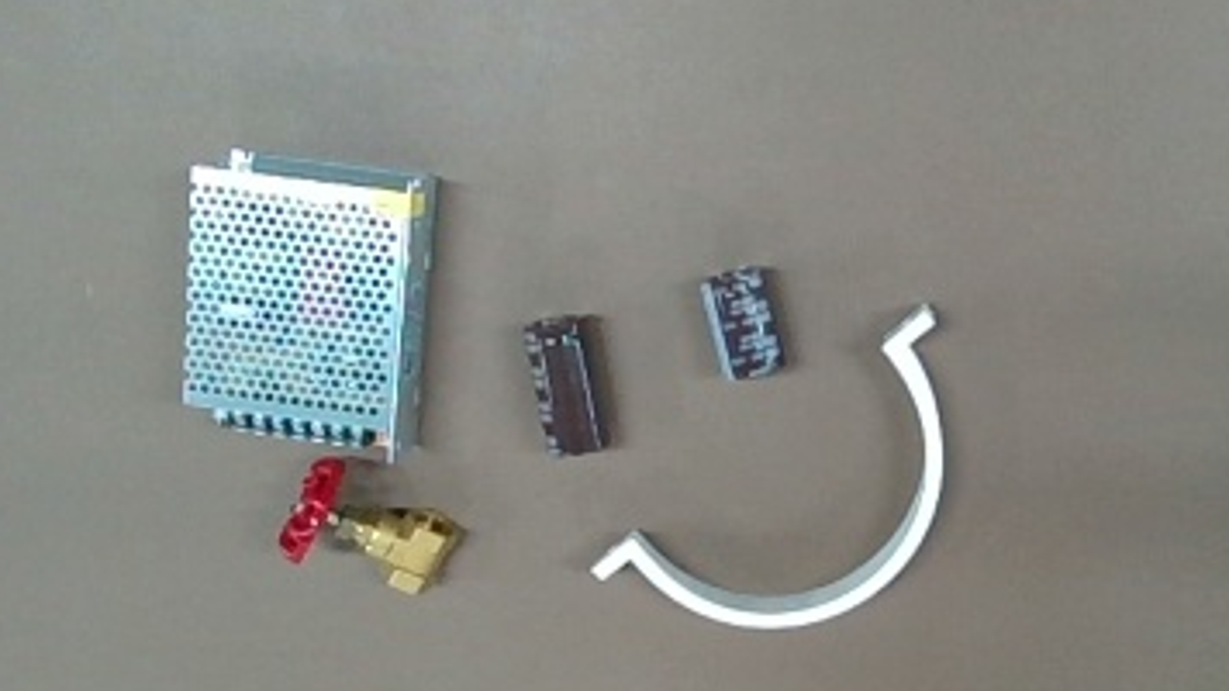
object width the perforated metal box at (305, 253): 10.5cm
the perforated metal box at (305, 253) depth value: 59.2cm
